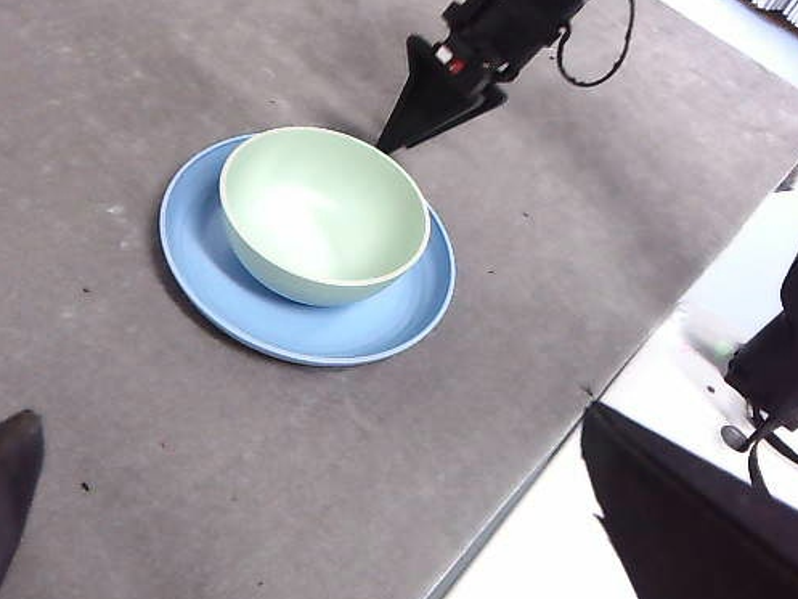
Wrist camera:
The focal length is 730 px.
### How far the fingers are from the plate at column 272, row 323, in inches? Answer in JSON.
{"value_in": 13.1}

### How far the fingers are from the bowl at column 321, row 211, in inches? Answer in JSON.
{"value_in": 15.9}

